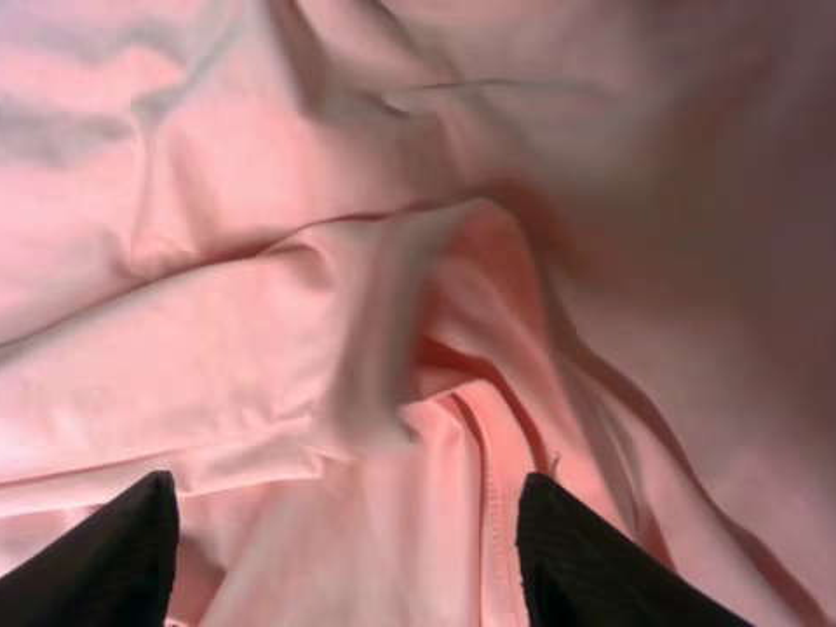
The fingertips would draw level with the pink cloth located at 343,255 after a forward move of 11 cm.
